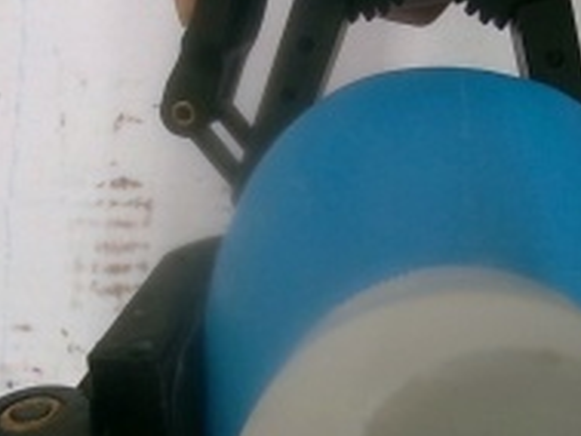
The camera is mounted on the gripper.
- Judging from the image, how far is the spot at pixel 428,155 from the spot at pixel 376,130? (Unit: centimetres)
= 0.7
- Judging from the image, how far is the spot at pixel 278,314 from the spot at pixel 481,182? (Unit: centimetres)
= 2.5
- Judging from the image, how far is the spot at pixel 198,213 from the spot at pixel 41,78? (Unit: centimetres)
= 11.0
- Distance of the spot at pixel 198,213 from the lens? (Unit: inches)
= 14.0
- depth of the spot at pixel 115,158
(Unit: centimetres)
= 36.1
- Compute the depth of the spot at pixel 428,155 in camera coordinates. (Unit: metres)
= 0.070
